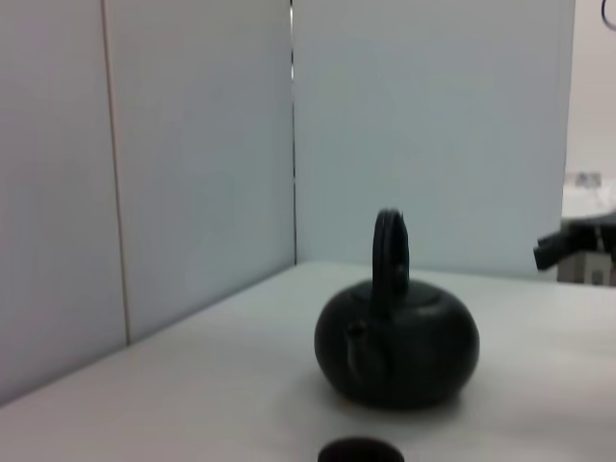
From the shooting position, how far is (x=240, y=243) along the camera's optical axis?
0.808 metres

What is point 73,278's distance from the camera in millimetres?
552

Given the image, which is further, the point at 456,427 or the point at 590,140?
the point at 590,140

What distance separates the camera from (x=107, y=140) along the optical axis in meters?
0.575

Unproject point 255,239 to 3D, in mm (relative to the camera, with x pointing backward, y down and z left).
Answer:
(-846, 8, 67)

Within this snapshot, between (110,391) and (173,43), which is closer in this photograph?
(110,391)

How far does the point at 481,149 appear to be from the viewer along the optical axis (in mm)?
826

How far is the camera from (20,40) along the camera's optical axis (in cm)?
48.4

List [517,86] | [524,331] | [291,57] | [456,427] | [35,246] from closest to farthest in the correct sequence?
[456,427], [35,246], [524,331], [517,86], [291,57]

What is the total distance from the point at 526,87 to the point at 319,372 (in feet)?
1.628

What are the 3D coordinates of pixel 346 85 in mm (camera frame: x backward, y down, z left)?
(-886, -224, -67)

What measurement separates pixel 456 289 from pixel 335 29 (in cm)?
42.1

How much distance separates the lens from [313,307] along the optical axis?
72.7 cm

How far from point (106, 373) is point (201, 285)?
0.202 metres

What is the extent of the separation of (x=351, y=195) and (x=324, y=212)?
2.12 inches

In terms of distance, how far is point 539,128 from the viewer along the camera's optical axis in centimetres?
79.1

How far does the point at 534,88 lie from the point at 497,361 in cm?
40.9

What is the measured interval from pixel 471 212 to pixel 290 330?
0.355 meters

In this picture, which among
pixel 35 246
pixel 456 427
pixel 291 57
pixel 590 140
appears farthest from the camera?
pixel 590 140

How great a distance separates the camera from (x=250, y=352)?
589mm

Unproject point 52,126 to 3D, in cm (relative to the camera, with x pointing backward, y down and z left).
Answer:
(-51.7, -9.4, 21.8)

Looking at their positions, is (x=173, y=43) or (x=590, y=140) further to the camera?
(x=590, y=140)

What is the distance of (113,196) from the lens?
1.925ft
